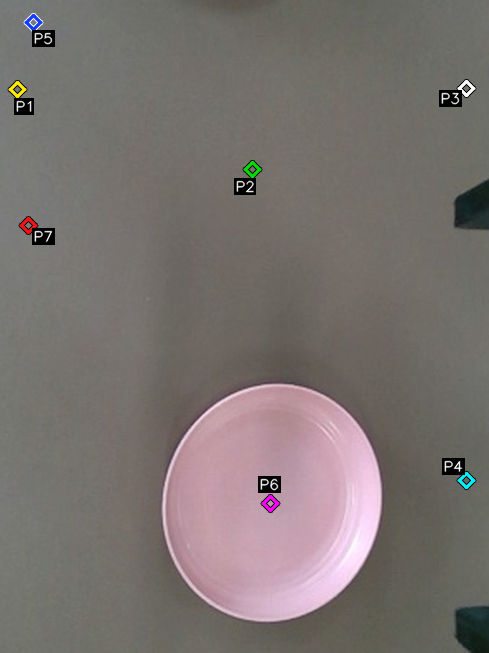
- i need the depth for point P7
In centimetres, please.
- 50.6 cm
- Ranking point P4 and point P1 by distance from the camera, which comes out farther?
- Point P4
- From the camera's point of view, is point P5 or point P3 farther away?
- Point P3
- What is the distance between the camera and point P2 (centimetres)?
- 57.7 cm
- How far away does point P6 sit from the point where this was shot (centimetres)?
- 55.0 cm
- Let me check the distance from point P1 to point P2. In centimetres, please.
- 20.3 cm
